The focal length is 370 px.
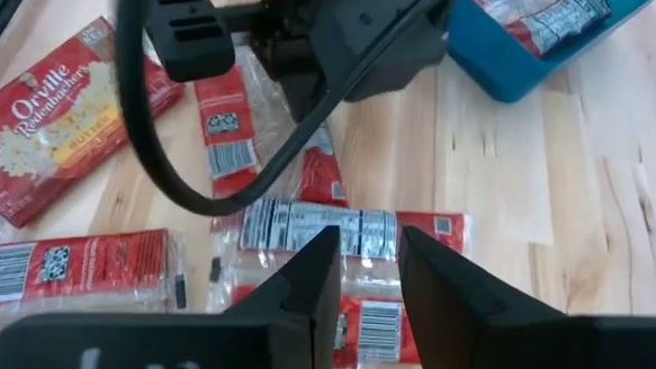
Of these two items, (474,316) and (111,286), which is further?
(111,286)

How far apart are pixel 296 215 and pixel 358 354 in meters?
0.096

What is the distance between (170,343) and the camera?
0.033 meters

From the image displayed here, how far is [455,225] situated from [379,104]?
0.410 ft

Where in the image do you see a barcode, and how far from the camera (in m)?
(308, 225), 0.246 m

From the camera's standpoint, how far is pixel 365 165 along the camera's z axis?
0.298m

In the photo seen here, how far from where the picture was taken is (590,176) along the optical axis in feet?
1.006

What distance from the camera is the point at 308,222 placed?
0.812ft

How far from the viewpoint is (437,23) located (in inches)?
6.67

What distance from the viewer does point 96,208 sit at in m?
0.272

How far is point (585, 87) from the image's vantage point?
13.52 inches

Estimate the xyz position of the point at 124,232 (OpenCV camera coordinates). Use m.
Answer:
(-0.148, 0.035, 0.266)

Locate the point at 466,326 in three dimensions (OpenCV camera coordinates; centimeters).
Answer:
(2.4, 2.5, 6.2)

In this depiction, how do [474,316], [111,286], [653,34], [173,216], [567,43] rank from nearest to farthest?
[474,316] < [111,286] < [173,216] < [567,43] < [653,34]

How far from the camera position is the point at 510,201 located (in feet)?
0.963

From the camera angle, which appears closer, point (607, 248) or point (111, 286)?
point (111, 286)

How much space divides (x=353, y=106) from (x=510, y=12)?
0.561 feet

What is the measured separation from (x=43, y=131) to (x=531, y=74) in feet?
1.247
